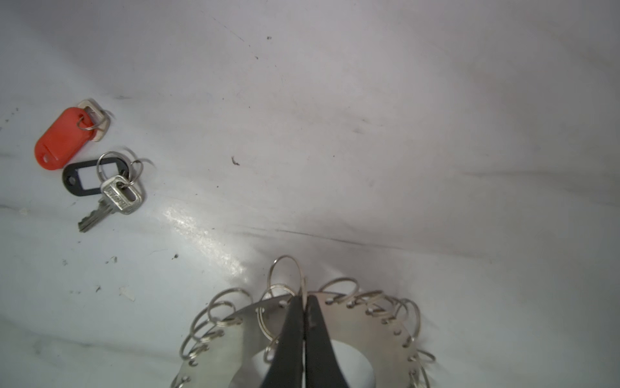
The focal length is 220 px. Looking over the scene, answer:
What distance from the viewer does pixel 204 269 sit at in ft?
0.496

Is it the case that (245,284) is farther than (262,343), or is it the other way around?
(245,284)

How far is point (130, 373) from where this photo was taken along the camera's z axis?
0.159m

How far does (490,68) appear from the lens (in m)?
0.133

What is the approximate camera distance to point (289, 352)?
0.064m

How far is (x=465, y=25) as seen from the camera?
0.434ft

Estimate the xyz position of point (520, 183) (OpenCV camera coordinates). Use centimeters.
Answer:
(13.6, 0.0, 13.5)

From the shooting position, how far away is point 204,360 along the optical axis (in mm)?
110

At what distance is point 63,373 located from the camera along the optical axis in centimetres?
16.2

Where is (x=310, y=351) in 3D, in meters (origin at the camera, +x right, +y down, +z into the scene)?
(0.003, 0.047, 0.064)

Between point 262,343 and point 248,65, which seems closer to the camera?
point 262,343

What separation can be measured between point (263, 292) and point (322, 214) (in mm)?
65

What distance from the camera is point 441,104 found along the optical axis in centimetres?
13.5

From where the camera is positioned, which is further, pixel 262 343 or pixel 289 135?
pixel 289 135

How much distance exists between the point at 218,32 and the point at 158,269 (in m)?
0.156

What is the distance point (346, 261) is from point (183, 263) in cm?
11.3

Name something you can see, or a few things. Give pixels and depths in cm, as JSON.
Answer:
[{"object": "orange-red fob", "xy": [62, 137], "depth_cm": 14.8}, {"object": "small silver key", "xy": [114, 199], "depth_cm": 15.0}, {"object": "black-rimmed tag", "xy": [86, 179], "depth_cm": 15.3}]

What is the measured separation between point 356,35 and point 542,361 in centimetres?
22.8
